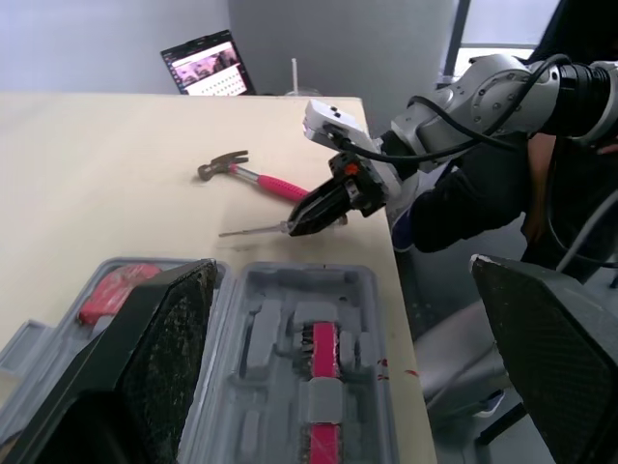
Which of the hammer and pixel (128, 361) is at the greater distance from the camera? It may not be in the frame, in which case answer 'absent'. hammer
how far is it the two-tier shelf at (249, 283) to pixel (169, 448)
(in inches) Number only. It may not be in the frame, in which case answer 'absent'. absent
